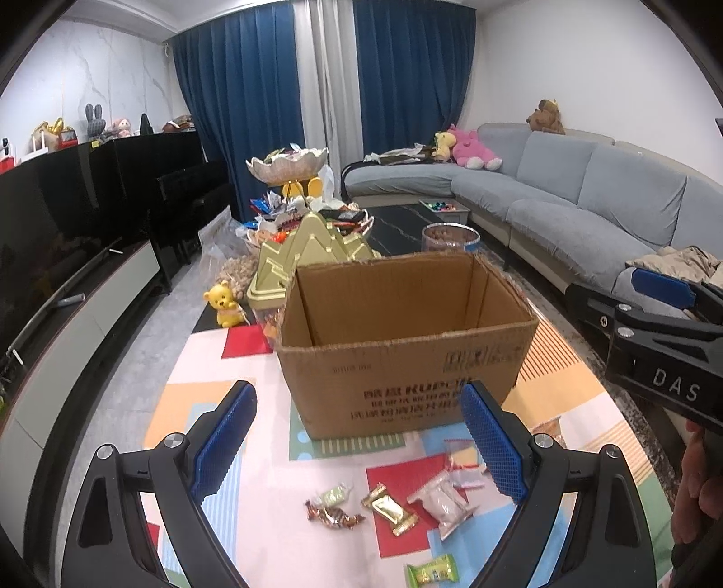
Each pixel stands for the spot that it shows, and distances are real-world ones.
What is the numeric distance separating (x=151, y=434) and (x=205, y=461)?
1.221 feet

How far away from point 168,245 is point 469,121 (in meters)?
2.980

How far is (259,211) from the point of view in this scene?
895 mm

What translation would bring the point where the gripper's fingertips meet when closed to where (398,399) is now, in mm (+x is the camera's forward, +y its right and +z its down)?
(120, 38, 52)

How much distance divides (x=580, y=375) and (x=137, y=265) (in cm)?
182.1

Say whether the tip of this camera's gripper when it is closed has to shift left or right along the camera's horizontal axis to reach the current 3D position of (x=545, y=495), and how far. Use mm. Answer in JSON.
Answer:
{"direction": "right", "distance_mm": 48}

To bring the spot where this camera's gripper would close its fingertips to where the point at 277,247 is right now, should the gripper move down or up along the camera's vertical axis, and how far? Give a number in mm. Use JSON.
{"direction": "up", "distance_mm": 124}

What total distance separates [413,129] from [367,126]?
45.5cm

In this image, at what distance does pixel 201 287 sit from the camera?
154.0cm

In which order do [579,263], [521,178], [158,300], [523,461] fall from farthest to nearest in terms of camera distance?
1. [521,178]
2. [158,300]
3. [579,263]
4. [523,461]

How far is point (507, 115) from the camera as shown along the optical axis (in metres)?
1.892

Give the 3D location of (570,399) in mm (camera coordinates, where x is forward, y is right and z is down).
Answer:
(290, 297, 128)

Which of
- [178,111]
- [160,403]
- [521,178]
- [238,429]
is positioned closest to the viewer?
[238,429]

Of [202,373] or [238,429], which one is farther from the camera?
[202,373]

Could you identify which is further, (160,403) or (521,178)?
(521,178)

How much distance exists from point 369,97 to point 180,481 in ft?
9.364

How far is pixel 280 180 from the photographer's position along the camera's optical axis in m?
0.547

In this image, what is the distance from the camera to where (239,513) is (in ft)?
0.714

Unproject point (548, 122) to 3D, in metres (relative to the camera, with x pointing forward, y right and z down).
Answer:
(1.355, 1.413, -1.373)

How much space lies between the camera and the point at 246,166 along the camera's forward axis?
87.25 inches

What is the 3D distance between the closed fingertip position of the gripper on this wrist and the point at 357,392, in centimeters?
11.6

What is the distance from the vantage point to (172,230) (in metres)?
1.553

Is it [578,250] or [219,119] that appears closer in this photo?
[578,250]

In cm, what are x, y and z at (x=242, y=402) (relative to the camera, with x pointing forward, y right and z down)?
(9.8, -4.5, 3.7)

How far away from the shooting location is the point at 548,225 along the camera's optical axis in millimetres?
899

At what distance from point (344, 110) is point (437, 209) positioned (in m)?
1.416

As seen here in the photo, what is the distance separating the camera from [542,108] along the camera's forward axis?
1.359m
